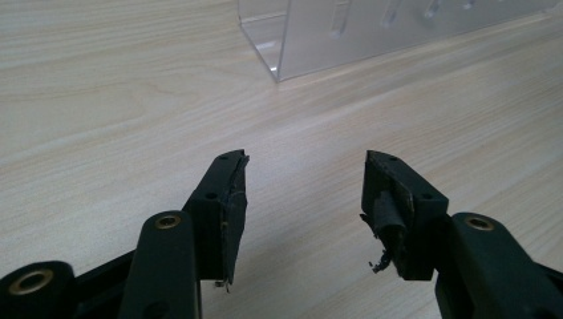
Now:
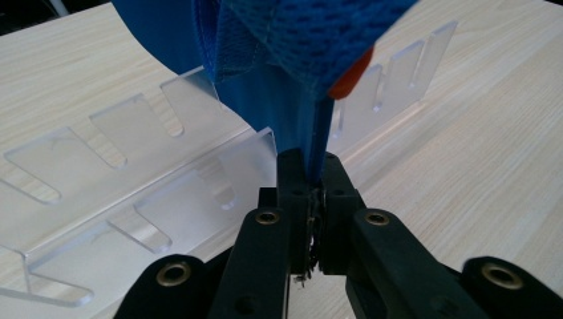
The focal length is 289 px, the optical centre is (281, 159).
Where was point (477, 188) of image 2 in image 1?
out of view
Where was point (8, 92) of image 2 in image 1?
out of view
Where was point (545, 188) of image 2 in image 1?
out of view
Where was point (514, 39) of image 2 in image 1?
out of view
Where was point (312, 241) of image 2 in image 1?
on the gripper
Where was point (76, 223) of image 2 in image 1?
[272, 15]
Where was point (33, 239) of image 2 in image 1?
[244, 14]
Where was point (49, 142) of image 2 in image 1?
out of view
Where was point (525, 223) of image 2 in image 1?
out of view
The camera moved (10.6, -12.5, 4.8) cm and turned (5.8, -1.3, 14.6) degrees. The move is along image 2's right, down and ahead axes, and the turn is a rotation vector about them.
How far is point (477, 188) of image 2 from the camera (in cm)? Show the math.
In image 1: out of view, so can't triangulate
Depth ≈ 18.9 cm
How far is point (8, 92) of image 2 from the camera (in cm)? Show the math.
In image 1: out of view, so can't triangulate
Depth ≈ 27.2 cm
